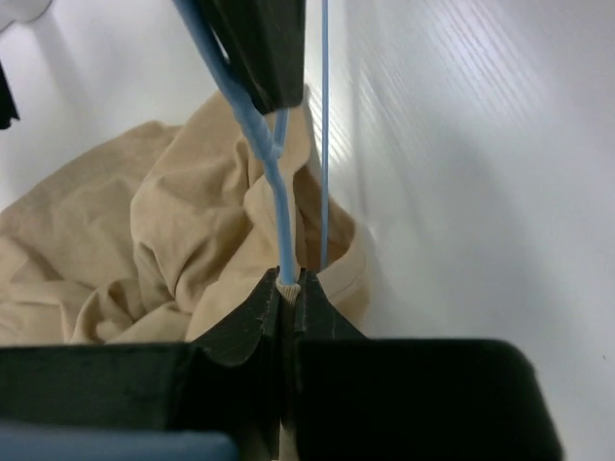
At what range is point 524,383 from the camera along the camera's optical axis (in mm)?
32

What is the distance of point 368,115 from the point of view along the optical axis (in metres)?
0.27

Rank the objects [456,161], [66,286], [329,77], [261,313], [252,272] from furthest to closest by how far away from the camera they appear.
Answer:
[66,286]
[329,77]
[456,161]
[252,272]
[261,313]

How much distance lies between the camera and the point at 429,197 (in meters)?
0.25

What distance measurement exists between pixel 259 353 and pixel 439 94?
0.24m

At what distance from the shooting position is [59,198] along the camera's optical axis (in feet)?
1.09

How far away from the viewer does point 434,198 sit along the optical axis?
25.3 cm

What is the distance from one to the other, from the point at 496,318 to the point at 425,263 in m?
0.06

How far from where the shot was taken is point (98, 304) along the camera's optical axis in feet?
0.87

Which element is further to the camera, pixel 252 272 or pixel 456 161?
pixel 456 161

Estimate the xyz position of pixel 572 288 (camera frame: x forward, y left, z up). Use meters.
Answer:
(0.231, -0.163, -0.036)

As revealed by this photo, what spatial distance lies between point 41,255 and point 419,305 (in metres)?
0.32

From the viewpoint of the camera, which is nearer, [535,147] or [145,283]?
[535,147]

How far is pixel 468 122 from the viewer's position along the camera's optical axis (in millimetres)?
249

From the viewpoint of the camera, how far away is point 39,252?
1.086 feet

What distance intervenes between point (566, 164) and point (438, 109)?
8.7cm

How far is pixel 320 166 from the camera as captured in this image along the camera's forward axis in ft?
0.89

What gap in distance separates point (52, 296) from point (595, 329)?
1.220ft

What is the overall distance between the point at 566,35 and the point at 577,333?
0.19 metres

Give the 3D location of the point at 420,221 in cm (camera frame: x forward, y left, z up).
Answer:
(25.5, -7.6, 0.6)

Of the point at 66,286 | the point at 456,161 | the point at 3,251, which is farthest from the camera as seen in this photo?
the point at 3,251

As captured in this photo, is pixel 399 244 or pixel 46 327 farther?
pixel 46 327

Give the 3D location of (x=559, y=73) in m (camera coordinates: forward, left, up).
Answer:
(0.236, -0.159, 0.099)
